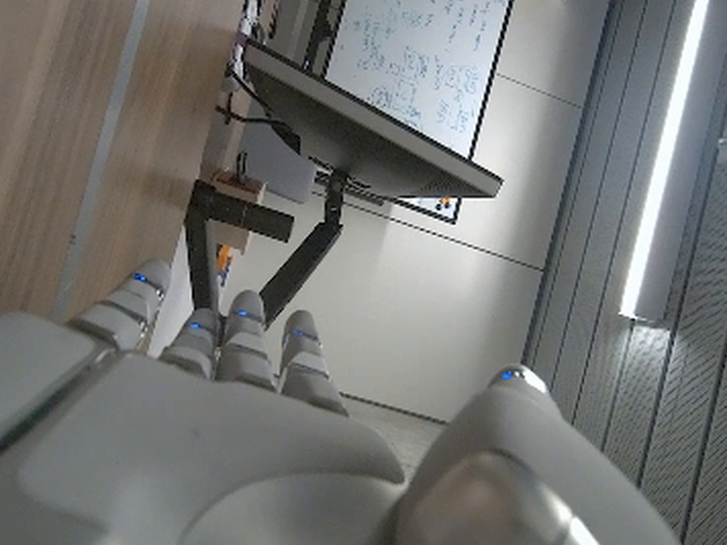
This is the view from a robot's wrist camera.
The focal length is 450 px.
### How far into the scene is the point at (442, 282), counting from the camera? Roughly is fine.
91 in

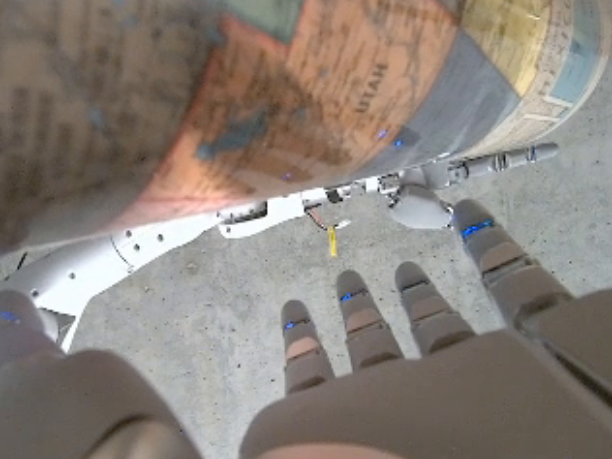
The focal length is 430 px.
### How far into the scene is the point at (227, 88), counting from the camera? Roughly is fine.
3 in

